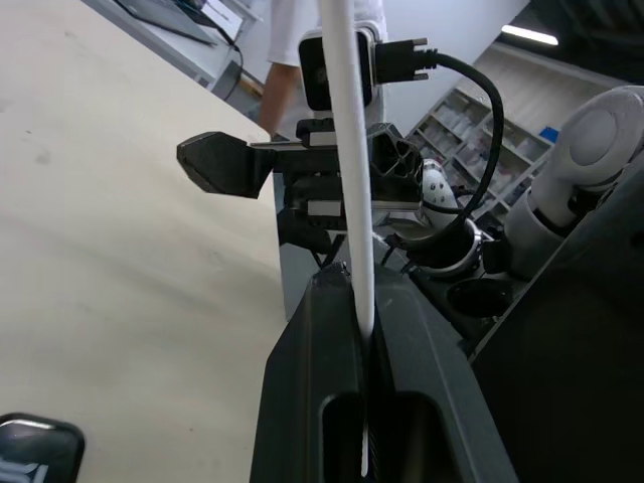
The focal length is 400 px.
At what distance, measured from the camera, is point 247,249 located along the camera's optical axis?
1.192 feet

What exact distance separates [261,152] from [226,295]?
12.3cm

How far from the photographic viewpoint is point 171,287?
0.861 feet

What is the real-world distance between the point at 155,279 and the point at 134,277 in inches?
0.55

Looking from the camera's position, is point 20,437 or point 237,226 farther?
point 237,226

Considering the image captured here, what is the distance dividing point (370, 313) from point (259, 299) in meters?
0.264

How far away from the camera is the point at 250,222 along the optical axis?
40.1cm

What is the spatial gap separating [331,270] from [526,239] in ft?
0.974

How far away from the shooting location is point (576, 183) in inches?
11.02

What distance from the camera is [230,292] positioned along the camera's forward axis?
303 millimetres

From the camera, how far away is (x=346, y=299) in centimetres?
7.1

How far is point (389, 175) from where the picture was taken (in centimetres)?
21.1

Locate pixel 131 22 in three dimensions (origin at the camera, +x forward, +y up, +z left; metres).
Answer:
(0.825, 0.458, 0.402)

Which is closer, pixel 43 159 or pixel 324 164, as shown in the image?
pixel 324 164

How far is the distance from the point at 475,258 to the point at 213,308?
230 mm

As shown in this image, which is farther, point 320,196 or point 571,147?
point 571,147

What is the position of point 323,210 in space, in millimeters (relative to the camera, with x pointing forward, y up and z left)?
(207, 15, -1)

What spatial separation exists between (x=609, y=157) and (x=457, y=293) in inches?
6.42

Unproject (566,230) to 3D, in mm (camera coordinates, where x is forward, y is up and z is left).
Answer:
(301, 7, -187)

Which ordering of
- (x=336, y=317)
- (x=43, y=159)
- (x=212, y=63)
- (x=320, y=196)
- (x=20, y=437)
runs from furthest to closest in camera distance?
(x=212, y=63) → (x=43, y=159) → (x=320, y=196) → (x=20, y=437) → (x=336, y=317)

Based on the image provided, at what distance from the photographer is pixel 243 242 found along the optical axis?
0.368 metres

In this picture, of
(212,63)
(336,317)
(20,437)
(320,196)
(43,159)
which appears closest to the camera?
(336,317)

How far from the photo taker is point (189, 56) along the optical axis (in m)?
0.895
